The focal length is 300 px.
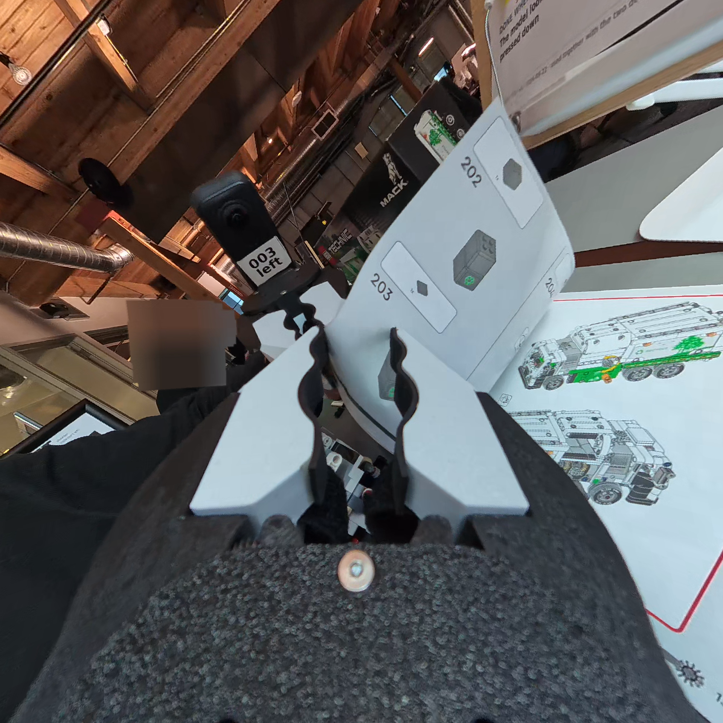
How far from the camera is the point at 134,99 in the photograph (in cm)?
309.3

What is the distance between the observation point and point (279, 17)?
11.196 feet

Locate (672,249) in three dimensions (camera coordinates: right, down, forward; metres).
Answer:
(0.211, -0.076, 0.206)

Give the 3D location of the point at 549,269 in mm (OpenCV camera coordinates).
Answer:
(116, -56, 186)

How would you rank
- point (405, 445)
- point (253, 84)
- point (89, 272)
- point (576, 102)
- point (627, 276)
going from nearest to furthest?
point (405, 445) < point (576, 102) < point (627, 276) < point (253, 84) < point (89, 272)

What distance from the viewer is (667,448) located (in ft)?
0.456

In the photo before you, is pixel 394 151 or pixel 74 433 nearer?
pixel 394 151

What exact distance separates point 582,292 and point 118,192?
4429 mm

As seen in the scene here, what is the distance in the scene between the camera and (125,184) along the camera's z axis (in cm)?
335.9

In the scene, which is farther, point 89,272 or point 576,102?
point 89,272

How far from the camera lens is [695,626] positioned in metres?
0.104

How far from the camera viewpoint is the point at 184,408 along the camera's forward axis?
1.381 feet

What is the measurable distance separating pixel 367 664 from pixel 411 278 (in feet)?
0.437

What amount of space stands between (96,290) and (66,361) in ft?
7.689

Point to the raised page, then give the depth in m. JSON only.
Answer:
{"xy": [450, 254], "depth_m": 0.151}

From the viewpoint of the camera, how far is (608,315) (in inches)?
7.96

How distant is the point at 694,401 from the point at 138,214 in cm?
464.6

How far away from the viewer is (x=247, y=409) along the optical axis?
88mm
